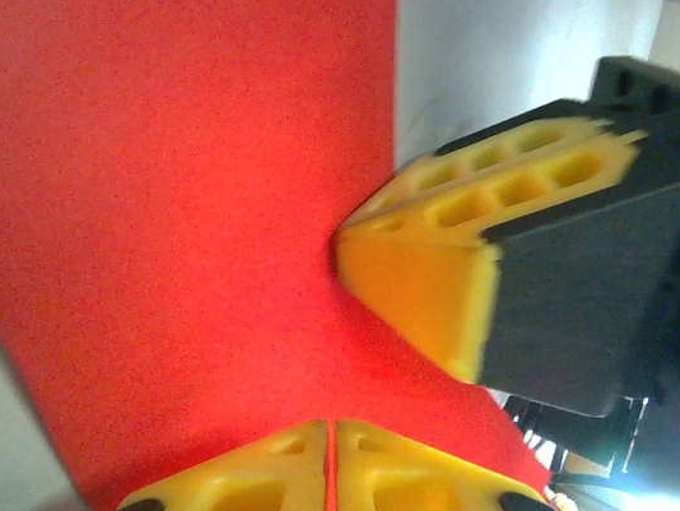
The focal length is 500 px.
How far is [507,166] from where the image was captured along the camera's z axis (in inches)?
4.34

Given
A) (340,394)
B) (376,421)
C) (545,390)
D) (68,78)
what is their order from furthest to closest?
(376,421) > (340,394) > (545,390) > (68,78)

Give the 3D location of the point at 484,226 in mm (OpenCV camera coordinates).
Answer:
(27, -6, 96)

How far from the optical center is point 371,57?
0.364 ft

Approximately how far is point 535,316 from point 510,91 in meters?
0.121

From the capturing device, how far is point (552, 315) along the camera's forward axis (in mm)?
98

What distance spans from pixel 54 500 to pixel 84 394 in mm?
17

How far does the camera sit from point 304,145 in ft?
0.329

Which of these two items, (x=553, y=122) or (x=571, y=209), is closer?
(x=571, y=209)

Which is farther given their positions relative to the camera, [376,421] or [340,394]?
[376,421]

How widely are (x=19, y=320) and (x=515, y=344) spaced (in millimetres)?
86

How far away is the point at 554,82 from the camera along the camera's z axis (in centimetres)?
23.7

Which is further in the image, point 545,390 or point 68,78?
point 545,390

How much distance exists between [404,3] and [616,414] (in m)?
0.358

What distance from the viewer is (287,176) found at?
98mm

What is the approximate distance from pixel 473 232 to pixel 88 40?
70mm

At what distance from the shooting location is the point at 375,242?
0.107 metres

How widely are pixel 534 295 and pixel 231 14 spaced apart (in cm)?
7.2

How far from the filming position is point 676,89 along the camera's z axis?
0.383 feet

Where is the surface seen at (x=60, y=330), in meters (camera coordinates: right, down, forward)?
(-0.039, 0.010, 0.068)

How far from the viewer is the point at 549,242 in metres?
0.089

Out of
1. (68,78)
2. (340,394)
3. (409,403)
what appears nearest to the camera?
(68,78)

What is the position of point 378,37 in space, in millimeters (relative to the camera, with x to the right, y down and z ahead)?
(9, -48, 112)
